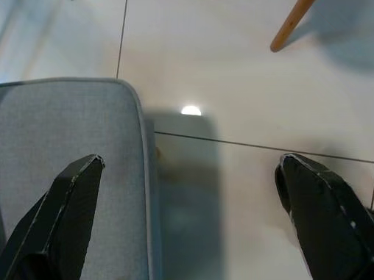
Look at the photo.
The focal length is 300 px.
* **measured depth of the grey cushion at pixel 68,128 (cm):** 34.9
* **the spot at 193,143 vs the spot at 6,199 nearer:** spot at 6,199
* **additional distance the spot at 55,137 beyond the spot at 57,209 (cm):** 27.6
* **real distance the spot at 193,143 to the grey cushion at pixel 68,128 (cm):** 43.9
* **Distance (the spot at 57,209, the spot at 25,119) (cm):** 33.1
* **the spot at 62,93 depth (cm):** 35.3
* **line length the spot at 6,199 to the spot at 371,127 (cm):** 69.8
